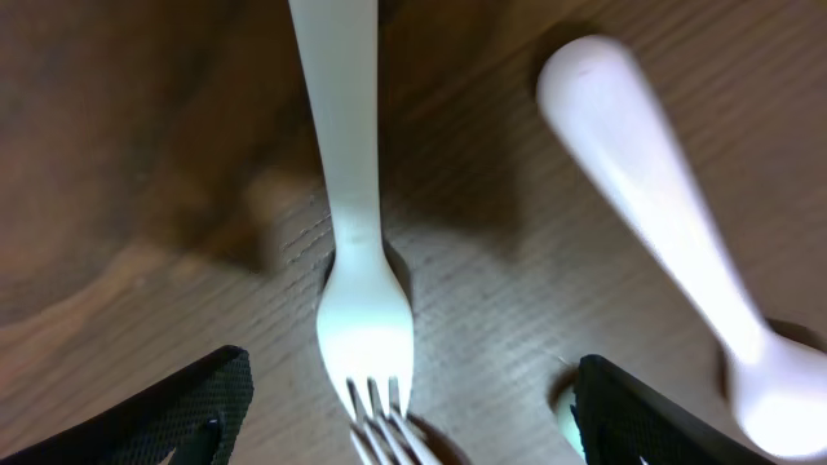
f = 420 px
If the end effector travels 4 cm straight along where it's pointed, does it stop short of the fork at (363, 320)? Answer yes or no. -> no
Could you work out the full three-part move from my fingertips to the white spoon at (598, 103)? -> 4.6 cm right, 5.7 cm up and 3.3 cm forward in the hand's frame.
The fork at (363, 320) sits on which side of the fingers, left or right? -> For the fork at (363, 320), it's left.
